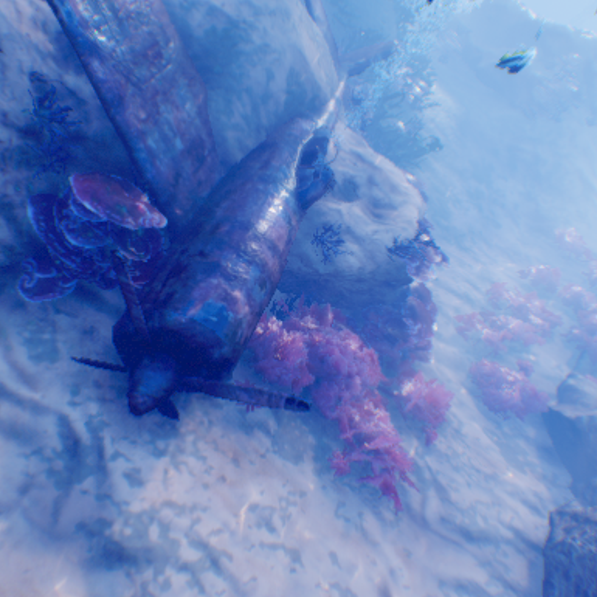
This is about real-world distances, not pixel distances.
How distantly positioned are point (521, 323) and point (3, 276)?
12.6 m

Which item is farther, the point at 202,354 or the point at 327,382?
the point at 327,382

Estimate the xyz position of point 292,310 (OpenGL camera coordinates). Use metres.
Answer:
(-0.12, -0.18, -8.36)

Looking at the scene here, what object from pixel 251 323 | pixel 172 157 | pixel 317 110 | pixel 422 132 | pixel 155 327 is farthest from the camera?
pixel 422 132

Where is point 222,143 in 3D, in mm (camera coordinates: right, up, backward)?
(-1279, 2608, -8080)

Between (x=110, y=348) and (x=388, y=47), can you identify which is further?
(x=388, y=47)

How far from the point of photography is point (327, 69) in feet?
32.8

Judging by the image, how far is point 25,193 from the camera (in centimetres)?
578

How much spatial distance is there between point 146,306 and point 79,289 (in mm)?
1332

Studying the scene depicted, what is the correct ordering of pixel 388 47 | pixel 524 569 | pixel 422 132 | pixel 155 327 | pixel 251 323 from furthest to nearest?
1. pixel 422 132
2. pixel 388 47
3. pixel 524 569
4. pixel 251 323
5. pixel 155 327

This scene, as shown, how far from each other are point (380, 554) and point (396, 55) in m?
17.0

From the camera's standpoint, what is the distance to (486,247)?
17.3m

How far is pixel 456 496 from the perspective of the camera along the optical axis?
8.32 meters

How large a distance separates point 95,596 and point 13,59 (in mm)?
5769

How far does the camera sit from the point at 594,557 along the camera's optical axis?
22.6 feet

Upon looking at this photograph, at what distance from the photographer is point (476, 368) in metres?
12.0

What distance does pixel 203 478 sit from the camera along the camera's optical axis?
602 centimetres

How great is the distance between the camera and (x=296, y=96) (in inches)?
360

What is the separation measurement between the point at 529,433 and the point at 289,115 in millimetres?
8447

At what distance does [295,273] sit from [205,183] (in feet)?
7.58

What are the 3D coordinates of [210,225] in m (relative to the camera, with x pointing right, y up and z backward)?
(-1.18, 0.98, -6.46)

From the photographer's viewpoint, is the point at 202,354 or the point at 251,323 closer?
the point at 202,354

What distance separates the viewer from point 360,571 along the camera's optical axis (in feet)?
21.5
